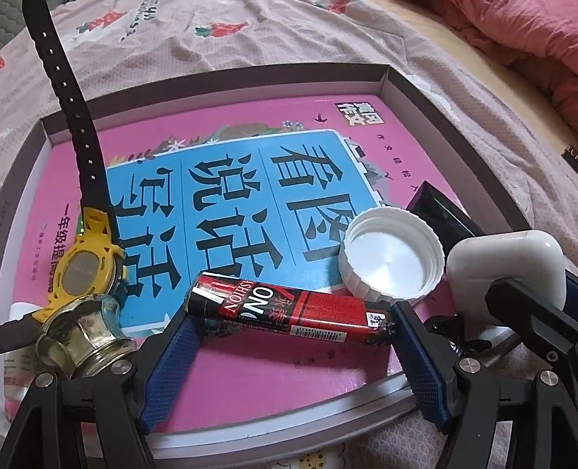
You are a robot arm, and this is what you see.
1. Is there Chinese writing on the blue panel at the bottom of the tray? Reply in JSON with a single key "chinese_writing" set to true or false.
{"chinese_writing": true}
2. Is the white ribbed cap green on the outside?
No, it's white.
3. Work out how far the tray at 432,133 is from the camera's viewpoint.
19.2 cm
4. between the spot at pixel 448,329 and the spot at pixel 511,120 which is further from camera
the spot at pixel 511,120
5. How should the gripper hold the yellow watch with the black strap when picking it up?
Grip it gently by the black strap so the yellow watch face doesn't get scratched.
